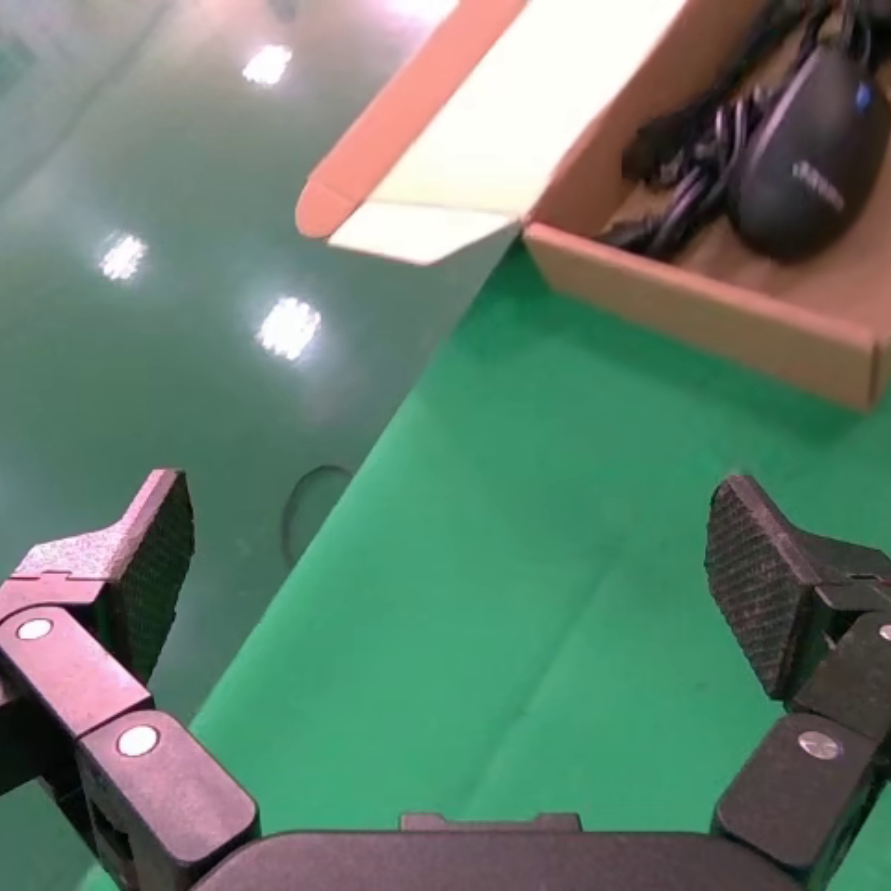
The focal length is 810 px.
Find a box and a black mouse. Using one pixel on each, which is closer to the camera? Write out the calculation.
Box: at (477, 153), depth ≈ 50.9 cm
Black mouse: at (806, 171), depth ≈ 37.8 cm
Compare the depths: 37.8 < 50.9
Closer: black mouse
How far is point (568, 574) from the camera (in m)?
0.388
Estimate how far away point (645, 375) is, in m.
0.410
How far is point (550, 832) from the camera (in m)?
0.074
